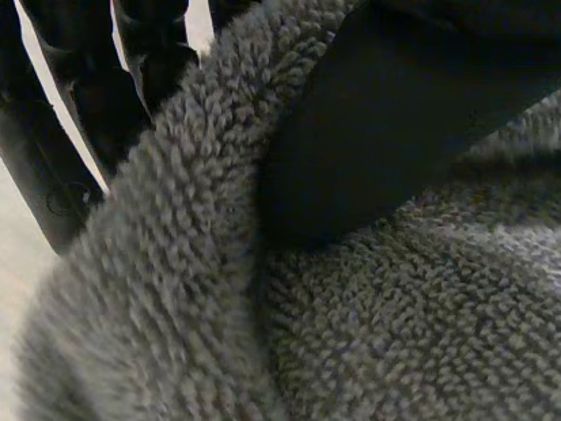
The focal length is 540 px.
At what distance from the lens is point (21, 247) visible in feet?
1.773

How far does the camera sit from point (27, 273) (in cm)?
54.2

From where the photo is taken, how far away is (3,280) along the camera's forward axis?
531 millimetres

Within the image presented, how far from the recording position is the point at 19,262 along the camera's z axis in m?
0.539

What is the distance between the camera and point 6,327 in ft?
1.737
